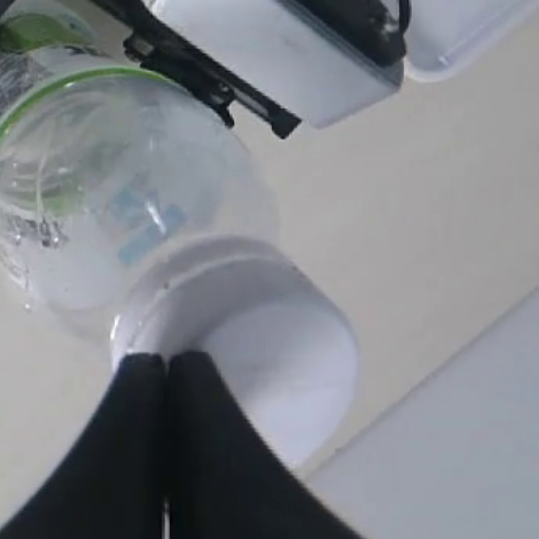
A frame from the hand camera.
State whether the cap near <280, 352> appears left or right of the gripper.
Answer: right
